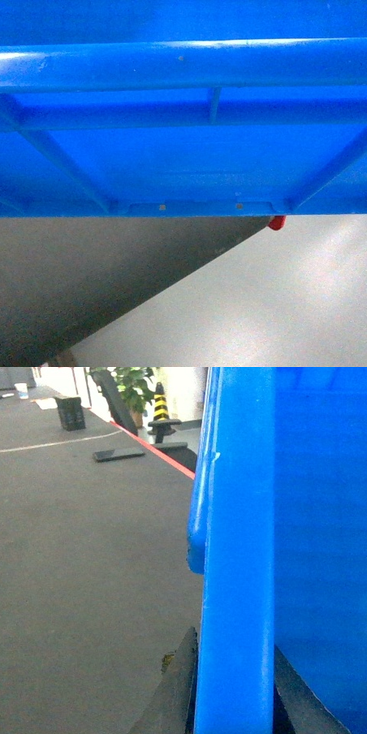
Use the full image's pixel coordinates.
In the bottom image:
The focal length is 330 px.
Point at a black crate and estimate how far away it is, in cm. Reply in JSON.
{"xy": [71, 413], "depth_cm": 140.5}
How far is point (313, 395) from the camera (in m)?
0.27
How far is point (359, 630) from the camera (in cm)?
21.8
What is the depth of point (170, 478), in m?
0.98
